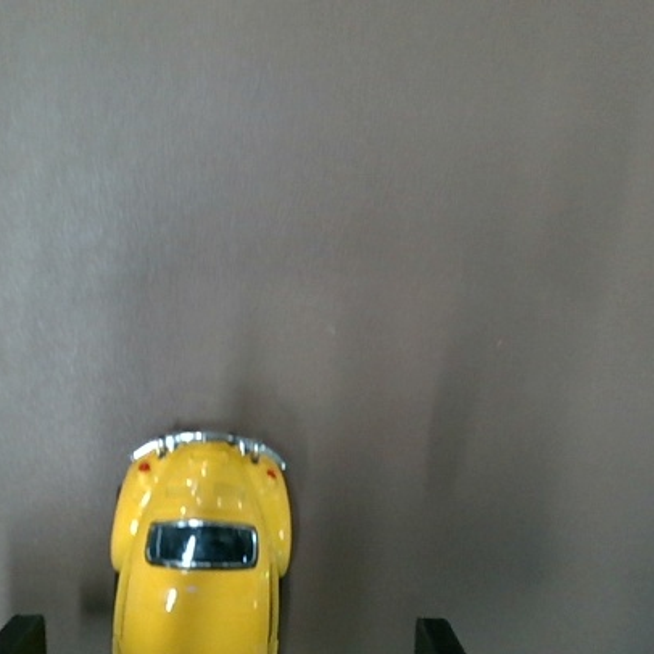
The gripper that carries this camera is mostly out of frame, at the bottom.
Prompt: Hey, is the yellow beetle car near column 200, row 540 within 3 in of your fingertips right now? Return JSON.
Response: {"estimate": true}

